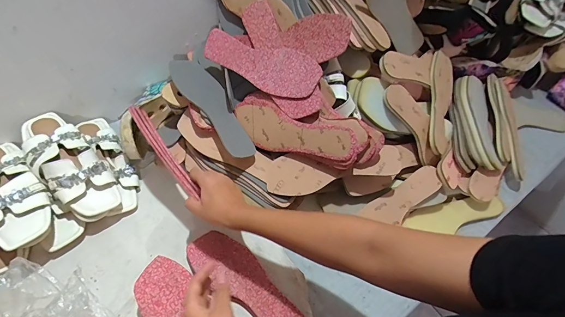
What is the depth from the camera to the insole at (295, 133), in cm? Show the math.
Edges: (235, 110), (357, 157)
True size across the line of sight ≈ 24.1 cm
Apparent size = √((357 - 235)² + (157 - 110)²) = 131 px
Focal length ≈ 310 px
Distance from the camera = focal length × true size / apparent size = 310 × 24.1 / 131 = 57.0 cm
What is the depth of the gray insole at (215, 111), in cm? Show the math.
Edges: (175, 60), (253, 155)
True size across the line of sight ≈ 23.9 cm
Apparent size = √((253 - 175)² + (155 - 60)²) = 123 px
Distance from the camera = focal length × true size / apparent size = 310 × 23.9 / 123 = 60.2 cm
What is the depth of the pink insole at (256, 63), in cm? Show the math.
Edges: (204, 51), (318, 82)
True size across the line of sight ≈ 22.3 cm
Apparent size = √((318 - 204)² + (82 - 51)²) = 118 px
Distance from the camera = focal length × true size / apparent size = 310 × 22.3 / 118 = 58.6 cm
